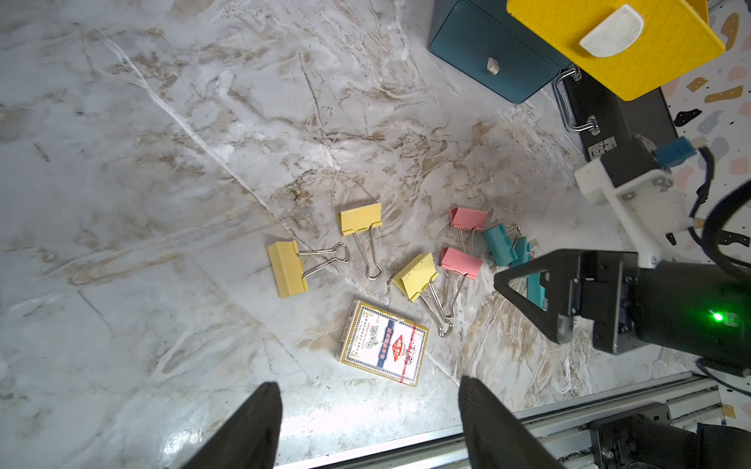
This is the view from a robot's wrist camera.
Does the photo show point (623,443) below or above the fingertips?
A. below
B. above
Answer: A.
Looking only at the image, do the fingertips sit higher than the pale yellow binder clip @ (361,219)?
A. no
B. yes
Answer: A.
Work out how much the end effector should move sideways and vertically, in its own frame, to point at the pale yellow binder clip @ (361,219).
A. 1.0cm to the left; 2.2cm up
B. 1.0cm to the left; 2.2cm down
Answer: B.
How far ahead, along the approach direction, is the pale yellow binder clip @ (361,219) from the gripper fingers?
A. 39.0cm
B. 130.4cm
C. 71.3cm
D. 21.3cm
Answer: D.
